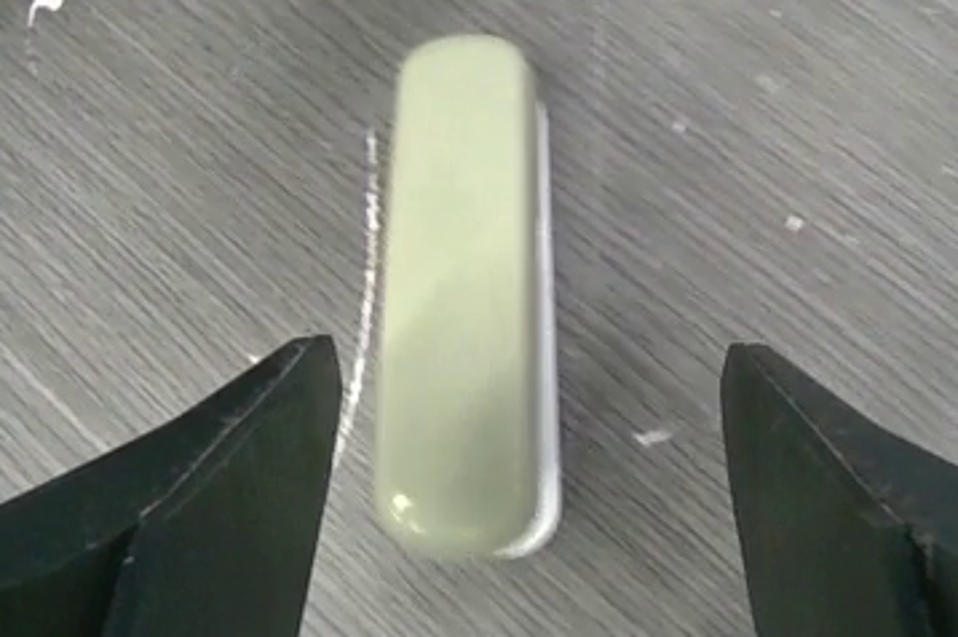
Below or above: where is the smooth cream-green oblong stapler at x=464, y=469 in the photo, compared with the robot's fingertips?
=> below
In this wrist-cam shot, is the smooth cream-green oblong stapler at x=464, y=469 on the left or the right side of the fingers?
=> left
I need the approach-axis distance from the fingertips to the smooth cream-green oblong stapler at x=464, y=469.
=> 0.5 cm
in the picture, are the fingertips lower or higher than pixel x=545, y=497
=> higher
